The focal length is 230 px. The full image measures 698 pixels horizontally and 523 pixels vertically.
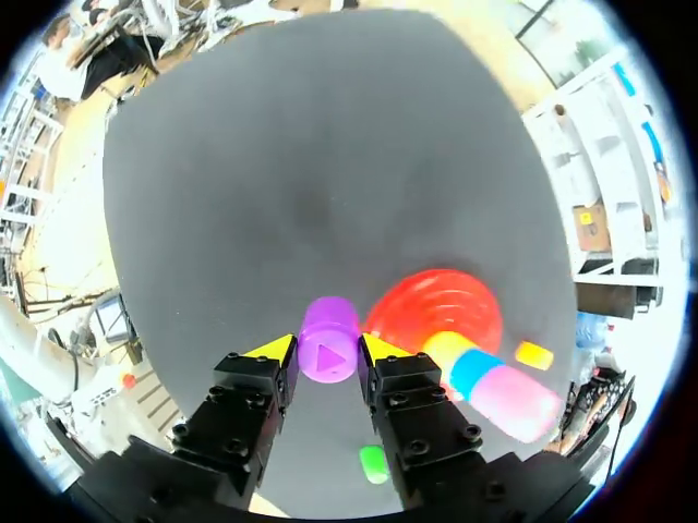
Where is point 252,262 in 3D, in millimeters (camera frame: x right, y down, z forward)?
(-81, 7, 216)

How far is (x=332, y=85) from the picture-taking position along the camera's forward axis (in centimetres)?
22.0

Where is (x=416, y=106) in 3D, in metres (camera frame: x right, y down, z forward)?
(0.098, -0.182, 0.227)

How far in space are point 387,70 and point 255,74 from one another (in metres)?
0.170

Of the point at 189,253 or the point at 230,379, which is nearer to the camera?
the point at 230,379

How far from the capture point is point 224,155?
21.3cm

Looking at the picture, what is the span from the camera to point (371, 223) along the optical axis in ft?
0.735

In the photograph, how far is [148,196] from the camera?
0.680ft

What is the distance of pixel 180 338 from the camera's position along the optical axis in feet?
0.690

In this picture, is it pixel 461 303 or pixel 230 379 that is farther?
pixel 461 303

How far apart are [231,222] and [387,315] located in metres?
0.177

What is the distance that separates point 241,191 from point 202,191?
0.157ft

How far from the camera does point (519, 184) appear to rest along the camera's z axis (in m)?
0.240

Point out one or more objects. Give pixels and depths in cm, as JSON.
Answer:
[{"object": "small purple plastic cylinder", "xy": [328, 330], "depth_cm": 10.1}]

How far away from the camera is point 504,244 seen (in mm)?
237

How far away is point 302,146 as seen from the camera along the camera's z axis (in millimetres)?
219

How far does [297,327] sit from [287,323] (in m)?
0.011

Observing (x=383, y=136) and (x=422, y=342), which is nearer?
(x=422, y=342)
